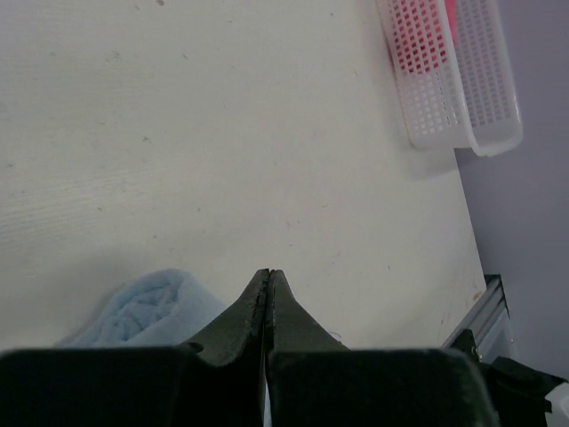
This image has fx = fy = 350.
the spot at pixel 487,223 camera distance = 71 cm.
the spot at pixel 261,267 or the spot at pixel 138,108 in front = The spot at pixel 138,108.
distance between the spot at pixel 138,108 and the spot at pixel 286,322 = 25 cm.
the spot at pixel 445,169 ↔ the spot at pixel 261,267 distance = 45 cm.
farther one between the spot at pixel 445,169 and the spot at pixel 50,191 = The spot at pixel 445,169.
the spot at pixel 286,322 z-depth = 9 cm.
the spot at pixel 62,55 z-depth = 24 cm.
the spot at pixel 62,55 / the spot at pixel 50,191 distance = 10 cm.
